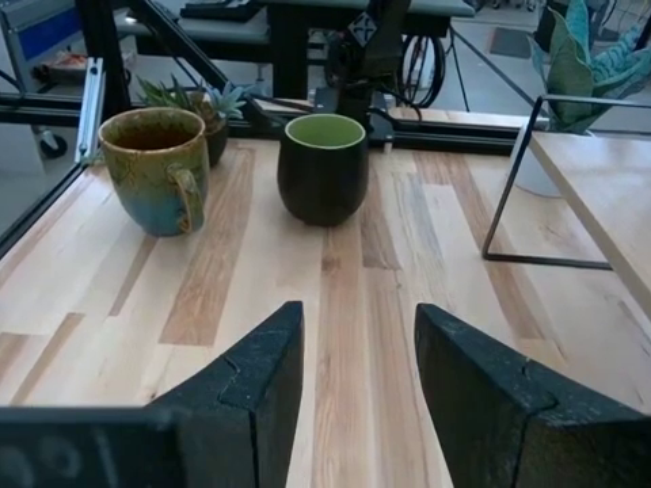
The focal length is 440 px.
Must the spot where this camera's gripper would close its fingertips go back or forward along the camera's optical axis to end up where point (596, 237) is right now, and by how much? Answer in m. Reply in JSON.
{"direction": "forward", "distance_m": 0.187}

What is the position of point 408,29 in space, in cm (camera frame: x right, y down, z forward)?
(20.6, -53.1, 108.8)

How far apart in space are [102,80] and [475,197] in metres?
0.585

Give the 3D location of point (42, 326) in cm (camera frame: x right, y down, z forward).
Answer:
(-25.4, 7.4, 38.9)

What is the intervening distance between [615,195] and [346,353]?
0.244 m

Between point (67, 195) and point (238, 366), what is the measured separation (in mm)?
597

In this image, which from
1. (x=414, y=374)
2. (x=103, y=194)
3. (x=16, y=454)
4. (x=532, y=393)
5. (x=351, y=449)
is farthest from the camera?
(x=103, y=194)

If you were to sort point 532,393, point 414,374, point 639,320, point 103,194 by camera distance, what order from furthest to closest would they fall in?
point 103,194
point 639,320
point 414,374
point 532,393

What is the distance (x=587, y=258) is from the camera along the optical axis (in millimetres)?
520

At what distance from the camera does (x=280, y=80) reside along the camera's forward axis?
115.3 centimetres

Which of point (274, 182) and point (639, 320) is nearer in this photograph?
point (639, 320)

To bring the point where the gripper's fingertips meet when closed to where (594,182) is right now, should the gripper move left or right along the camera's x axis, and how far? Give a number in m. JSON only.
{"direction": "right", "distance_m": 0.200}

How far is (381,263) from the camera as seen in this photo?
19.27 inches

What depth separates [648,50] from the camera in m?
0.532

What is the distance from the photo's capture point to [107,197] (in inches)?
22.43

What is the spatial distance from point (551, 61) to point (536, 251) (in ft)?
0.804

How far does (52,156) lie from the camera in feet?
8.535

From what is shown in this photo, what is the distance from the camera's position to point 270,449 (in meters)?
0.067

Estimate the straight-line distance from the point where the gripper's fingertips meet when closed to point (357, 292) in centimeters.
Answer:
34.3

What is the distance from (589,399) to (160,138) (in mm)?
514

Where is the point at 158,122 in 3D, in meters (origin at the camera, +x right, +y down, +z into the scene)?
(-0.190, -0.137, 0.496)

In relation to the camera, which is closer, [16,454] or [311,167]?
[16,454]

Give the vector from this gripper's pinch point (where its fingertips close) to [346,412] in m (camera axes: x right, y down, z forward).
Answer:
(0.006, 0.111, 0.229)

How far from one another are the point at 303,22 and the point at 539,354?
948 millimetres

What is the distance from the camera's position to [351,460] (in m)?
0.308

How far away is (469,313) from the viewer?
434 mm

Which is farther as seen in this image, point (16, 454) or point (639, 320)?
point (639, 320)
